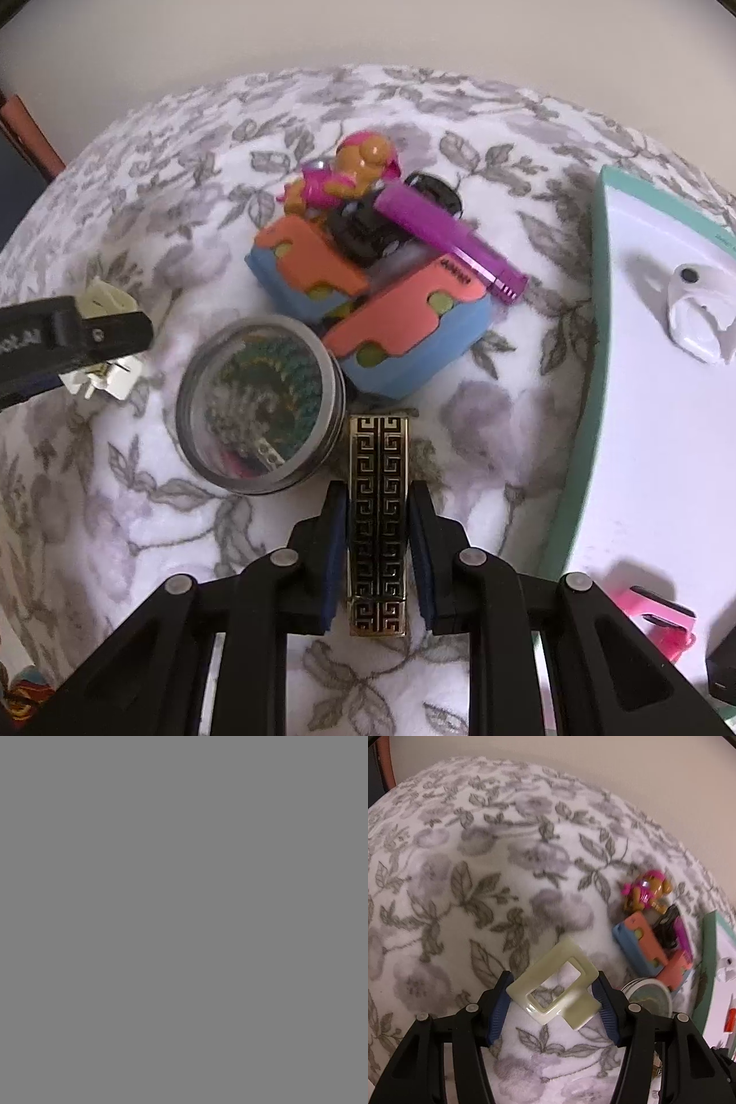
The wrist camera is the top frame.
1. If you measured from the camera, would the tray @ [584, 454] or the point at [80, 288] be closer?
the tray @ [584, 454]
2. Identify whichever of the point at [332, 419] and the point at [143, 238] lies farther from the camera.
My answer is the point at [143, 238].
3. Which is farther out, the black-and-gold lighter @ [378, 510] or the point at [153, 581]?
The point at [153, 581], it's more distant.
